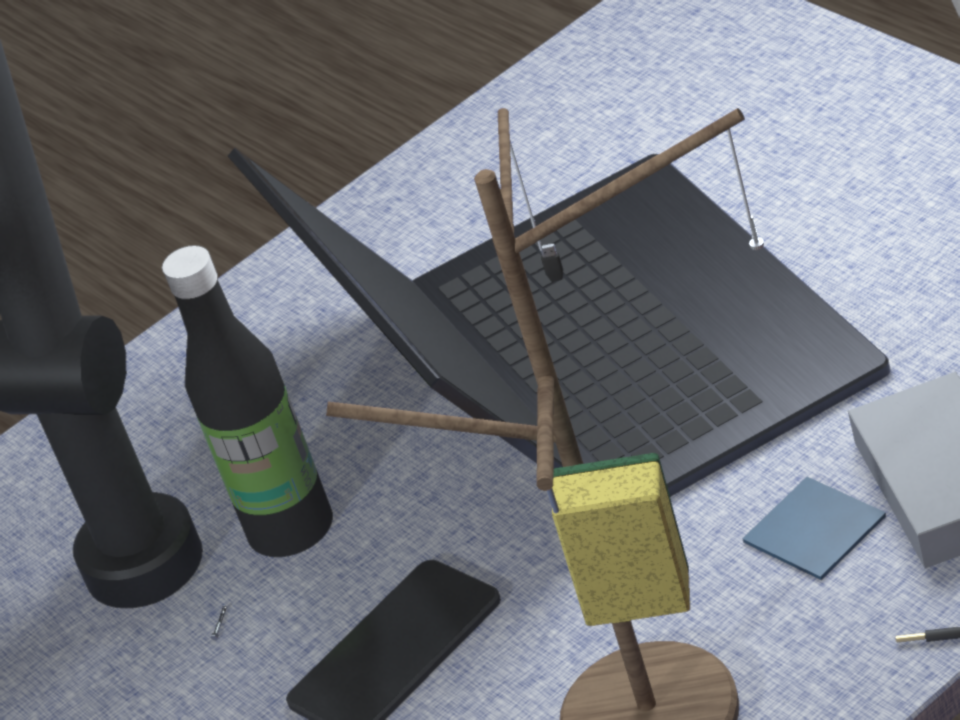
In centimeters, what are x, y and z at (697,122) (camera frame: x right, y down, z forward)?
(16.1, -17.5, 227.4)

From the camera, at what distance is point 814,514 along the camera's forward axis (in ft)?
6.335

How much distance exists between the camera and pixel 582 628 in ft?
6.269

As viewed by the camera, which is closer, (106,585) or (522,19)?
(106,585)

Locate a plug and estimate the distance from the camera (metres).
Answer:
(932, 635), 1.827 metres

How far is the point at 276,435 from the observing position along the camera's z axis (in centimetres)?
196.7

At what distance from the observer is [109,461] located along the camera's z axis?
1.963 m

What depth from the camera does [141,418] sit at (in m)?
2.172

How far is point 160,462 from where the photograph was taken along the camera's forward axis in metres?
2.130

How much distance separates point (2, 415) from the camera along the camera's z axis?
3.514 meters

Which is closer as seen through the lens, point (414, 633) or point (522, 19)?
point (414, 633)

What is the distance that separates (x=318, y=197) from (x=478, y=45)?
1.043ft

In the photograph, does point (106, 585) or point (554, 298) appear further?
point (554, 298)

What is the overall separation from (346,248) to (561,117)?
0.327 meters

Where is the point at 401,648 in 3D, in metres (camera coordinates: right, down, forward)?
(-0.049, 0.180, 1.924)

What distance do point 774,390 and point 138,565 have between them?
430mm

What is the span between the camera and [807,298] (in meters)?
2.076

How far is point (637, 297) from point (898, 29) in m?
1.618
